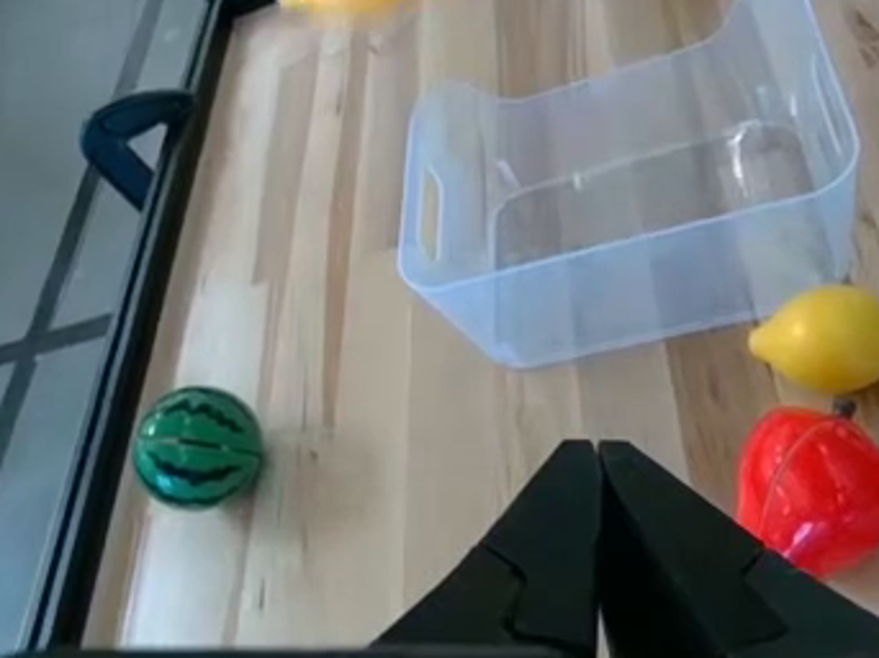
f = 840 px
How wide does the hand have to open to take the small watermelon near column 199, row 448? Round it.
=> 6 cm
